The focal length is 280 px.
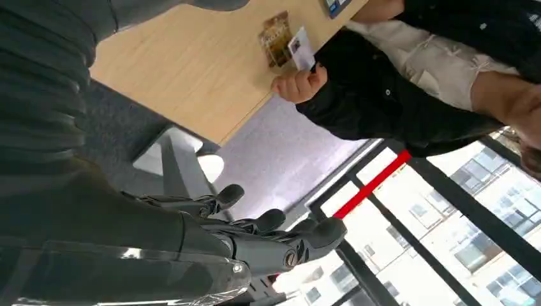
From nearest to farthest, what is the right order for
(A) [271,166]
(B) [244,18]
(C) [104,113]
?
(B) [244,18]
(C) [104,113]
(A) [271,166]

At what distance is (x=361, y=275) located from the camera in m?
2.88

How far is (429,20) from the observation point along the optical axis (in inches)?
26.07

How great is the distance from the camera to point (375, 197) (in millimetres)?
3095

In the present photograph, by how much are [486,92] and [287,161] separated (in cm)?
192.6

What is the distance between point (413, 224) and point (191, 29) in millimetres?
3021

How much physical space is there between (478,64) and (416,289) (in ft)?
8.90

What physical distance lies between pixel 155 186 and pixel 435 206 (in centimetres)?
263.5

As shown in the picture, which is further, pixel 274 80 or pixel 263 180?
pixel 263 180

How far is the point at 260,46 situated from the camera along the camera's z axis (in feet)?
1.74

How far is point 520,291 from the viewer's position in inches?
90.36

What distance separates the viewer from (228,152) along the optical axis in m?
1.93

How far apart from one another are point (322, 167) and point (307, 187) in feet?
1.01

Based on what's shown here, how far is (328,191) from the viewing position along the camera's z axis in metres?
3.49

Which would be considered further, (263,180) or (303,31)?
(263,180)

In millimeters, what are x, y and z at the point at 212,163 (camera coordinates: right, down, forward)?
(-401, 59, 1891)

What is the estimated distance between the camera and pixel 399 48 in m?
0.67

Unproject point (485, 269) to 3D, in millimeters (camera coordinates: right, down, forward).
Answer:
(1913, 1029, 2437)

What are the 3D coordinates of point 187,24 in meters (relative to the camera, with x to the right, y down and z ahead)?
(-0.128, -0.200, 0.420)

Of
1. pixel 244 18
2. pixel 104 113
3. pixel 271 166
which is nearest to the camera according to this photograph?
pixel 244 18

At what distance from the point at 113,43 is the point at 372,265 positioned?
312.2 centimetres

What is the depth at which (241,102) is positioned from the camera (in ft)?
1.99

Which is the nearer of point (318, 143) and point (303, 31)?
point (303, 31)
